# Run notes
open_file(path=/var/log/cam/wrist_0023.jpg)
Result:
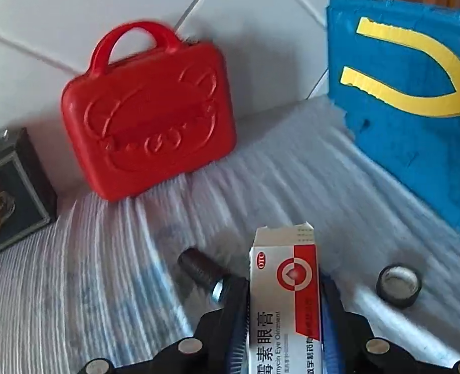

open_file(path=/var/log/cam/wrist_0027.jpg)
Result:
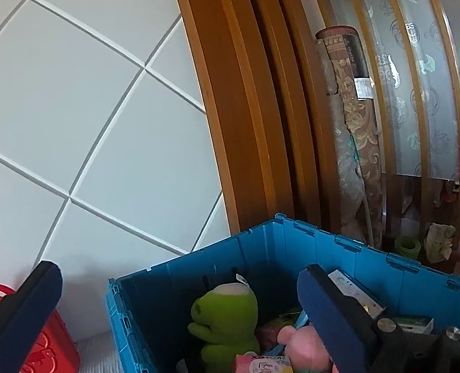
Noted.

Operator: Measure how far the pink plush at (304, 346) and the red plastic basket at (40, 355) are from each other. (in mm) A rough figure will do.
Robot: 579 mm
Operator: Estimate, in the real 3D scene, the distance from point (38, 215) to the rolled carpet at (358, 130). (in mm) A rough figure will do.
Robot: 1204 mm
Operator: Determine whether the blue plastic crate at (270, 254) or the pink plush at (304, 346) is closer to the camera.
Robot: the pink plush
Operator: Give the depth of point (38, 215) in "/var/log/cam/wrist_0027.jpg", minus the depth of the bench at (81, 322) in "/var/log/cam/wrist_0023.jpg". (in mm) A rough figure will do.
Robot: 246 mm
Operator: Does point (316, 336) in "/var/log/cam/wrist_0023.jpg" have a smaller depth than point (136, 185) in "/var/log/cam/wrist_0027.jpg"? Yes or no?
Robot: yes
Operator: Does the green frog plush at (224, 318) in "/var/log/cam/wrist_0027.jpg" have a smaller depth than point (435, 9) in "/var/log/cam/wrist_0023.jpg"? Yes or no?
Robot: no
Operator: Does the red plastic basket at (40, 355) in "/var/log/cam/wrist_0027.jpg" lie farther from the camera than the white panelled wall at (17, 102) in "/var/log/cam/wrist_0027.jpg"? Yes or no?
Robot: no
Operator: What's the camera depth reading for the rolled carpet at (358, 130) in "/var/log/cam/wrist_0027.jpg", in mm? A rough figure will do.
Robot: 1113 mm
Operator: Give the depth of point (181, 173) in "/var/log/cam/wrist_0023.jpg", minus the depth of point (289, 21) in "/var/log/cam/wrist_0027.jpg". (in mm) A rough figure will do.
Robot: -305 mm
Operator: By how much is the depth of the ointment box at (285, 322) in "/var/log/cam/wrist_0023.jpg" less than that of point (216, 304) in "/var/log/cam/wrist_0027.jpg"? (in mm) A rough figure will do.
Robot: 391 mm
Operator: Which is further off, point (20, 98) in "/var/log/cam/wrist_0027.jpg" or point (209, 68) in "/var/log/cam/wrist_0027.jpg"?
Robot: point (209, 68) in "/var/log/cam/wrist_0027.jpg"
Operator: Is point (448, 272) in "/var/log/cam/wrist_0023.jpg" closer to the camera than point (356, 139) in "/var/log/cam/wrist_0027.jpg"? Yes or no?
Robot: yes
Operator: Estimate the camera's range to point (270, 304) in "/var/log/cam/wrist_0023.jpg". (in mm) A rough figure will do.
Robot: 107 mm
